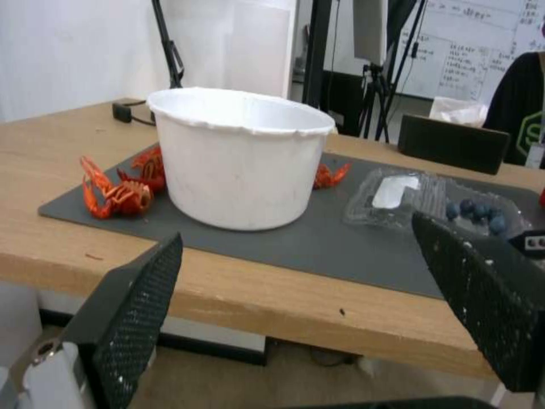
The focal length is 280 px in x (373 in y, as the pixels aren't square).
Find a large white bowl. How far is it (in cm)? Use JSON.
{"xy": [243, 151], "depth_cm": 26.3}
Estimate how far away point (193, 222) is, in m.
0.309
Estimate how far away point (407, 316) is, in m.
0.233
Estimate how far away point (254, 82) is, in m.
0.768
